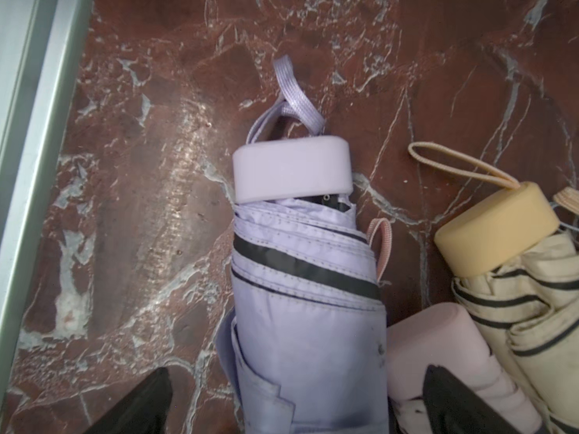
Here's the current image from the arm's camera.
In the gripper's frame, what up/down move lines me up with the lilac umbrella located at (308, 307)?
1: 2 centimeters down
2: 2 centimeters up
2
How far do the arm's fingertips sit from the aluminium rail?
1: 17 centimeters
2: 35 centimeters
1
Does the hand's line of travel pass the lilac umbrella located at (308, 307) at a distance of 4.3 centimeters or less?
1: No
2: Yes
2
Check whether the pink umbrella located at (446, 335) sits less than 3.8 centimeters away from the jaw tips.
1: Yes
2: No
2
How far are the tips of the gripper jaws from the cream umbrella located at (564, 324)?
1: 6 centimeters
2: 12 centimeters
2
